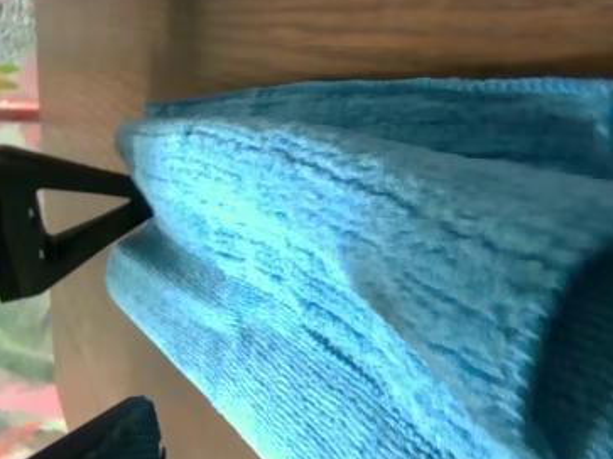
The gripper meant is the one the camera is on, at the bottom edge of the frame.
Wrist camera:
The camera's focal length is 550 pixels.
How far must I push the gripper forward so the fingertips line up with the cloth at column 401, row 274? 1.3cm
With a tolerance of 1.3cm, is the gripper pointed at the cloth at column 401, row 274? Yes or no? no
